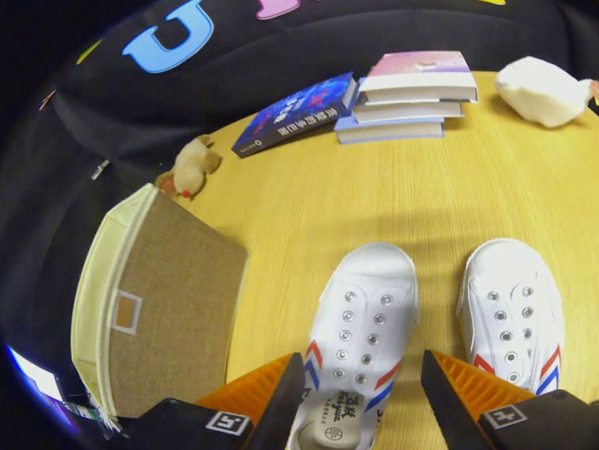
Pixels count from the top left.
> Where in the image can you see the wooden table?
(480, 191)
> Find a blue book. Give the pixel, then the depth in centimeters.
(294, 112), 43.4 cm
